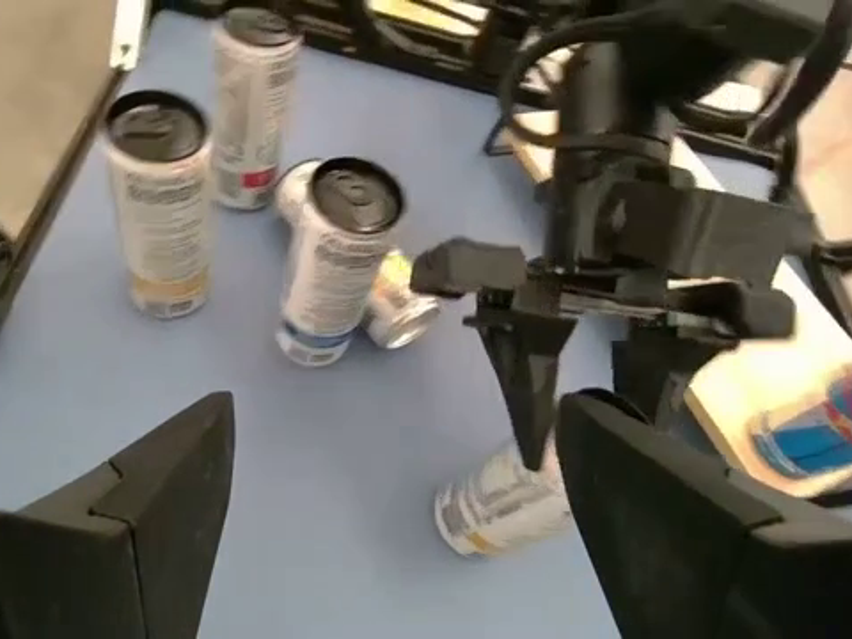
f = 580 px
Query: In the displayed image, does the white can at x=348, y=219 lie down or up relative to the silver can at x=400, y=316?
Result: Up
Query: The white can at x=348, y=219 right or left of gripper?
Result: Left
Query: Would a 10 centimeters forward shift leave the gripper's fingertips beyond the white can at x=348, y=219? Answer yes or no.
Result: No
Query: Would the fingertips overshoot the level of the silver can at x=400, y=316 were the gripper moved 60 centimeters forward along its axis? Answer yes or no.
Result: Yes
